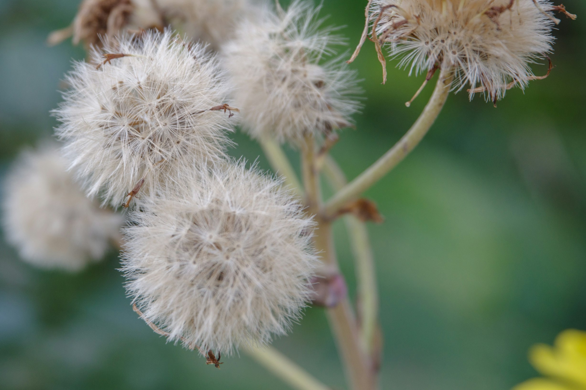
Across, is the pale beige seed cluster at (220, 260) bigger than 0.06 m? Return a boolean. false
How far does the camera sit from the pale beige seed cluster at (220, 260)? 0.105 m, roughly.
